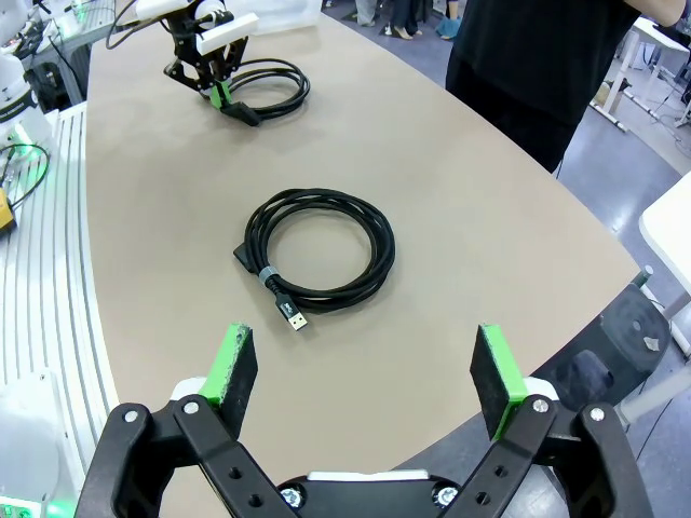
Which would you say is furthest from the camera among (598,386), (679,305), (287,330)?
(679,305)

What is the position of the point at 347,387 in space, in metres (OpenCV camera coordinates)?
(0.000, 0.099, 0.317)

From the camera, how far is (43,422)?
37.7 cm

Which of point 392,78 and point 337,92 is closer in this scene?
point 337,92

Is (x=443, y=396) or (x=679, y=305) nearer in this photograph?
(x=443, y=396)

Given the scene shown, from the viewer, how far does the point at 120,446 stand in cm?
7.7

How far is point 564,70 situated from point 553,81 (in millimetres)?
33

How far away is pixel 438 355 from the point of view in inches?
13.33

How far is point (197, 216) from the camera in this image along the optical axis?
421 mm

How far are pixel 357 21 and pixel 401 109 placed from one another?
10.774ft

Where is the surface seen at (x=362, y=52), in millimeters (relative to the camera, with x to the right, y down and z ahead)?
(31, -440, 702)

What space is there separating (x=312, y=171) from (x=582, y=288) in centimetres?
35.5

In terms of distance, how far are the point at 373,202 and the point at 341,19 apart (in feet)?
11.67

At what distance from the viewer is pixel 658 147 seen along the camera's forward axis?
7.873 feet

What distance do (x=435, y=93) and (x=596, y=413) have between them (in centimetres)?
63.5

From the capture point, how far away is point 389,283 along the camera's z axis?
0.38m

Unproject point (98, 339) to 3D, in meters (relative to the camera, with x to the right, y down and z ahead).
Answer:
(-0.354, 0.099, 0.471)

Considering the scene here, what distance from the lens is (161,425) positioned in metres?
0.09

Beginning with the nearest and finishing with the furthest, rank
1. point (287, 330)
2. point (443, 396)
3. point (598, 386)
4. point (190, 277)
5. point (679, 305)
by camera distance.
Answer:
point (443, 396) < point (287, 330) < point (190, 277) < point (598, 386) < point (679, 305)

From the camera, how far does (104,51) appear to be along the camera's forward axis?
29.18 inches

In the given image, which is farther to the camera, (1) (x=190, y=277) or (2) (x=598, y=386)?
(2) (x=598, y=386)

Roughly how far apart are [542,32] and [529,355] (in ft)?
1.85

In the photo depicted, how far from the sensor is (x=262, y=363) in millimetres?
325
